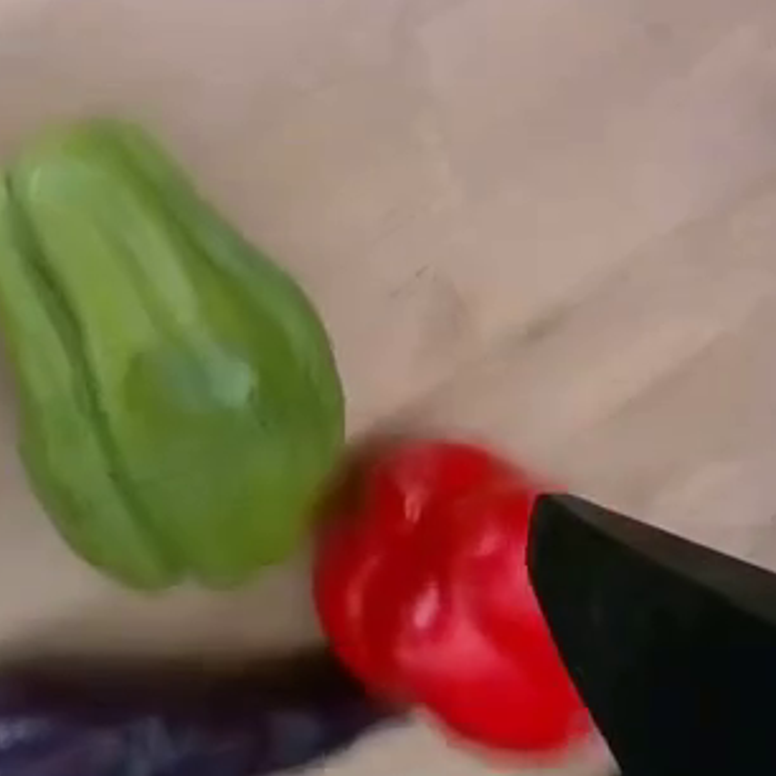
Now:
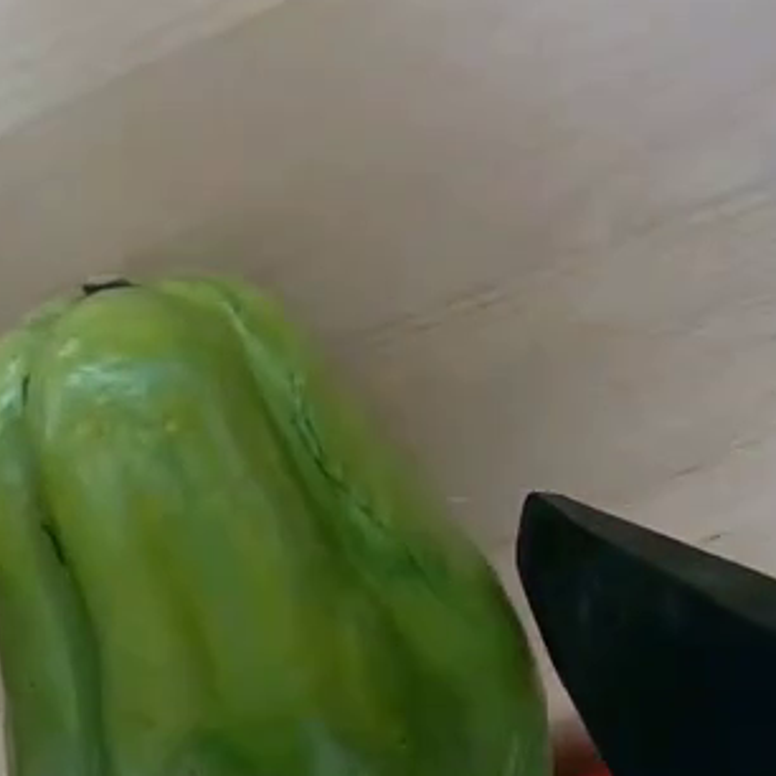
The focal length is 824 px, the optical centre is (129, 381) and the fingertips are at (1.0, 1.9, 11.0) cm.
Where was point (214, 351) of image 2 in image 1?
[118, 155]
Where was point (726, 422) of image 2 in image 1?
[402, 196]
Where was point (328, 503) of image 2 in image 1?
[194, 234]
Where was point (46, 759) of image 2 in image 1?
[56, 416]
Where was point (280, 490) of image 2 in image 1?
[168, 227]
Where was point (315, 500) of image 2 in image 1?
[188, 233]
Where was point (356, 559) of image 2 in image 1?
[214, 259]
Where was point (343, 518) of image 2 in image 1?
[204, 242]
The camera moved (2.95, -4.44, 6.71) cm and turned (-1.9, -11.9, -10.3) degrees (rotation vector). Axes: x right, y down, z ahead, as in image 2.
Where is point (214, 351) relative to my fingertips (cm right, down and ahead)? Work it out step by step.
Match in image 1: (118, 155)
Lens distortion: small
With the camera's turn undone = (118, 155) rotated by (1.9, 11.9, 10.3) degrees = (336, 137)
Parallax in y = 137 - 351 = -214 px
Pixels from centre = 137 - 381 = -244 px
Depth = (focal length × move down - pixels from centre × move ahead) / parallax = (824 × (-4.44) - (-244) × 6.71) / (-214) = (-3658.56 - (-1637.24)) / (-214) = -2021.32 / (-214) = 9.4 cm
Right of the camera = (x - centre x) × depth / focal length = (214 - 129) × 9.4 / 824 = 1.0 cm
Down from the camera = (y - centre y) × depth / focal length = (351 - 381) × 9.4 / 824 = -0.3 cm
Offset = (right, down, depth) - fingertips = (1.0, -0.3, 9.4) - (1.0, 1.9, 11.0) = (0.0, -2.2, -1.6) cm
Would the fingertips close on that exact spot? no
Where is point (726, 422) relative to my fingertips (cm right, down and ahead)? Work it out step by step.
Match in image 1: (402, 196)
Lens distortion: small
With the camera's turn undone = (402, 196) rotated by (1.9, 11.9, 10.3) degrees = (647, 221)
Parallax in y = 221 - 422 = -201 px
Pixels from centre = 221 - 381 = -160 px
Depth = (focal length × move down - pixels from centre × move ahead) / parallax = (824 × (-4.44) - (-160) × 6.71) / (-201) = (-3658.56 - (-1073.6)) / (-201) = -2584.96 / (-201) = 12.9 cm
Right of the camera ≈ 9.5 cm
Down from the camera ≈ 0.7 cm
Offset = (right, down, depth) - fingertips = (9.5, 0.7, 12.9) - (1.0, 1.9, 11.0) = (8.5, -1.2, 1.9) cm
Would the fingertips close on that exact spot? no
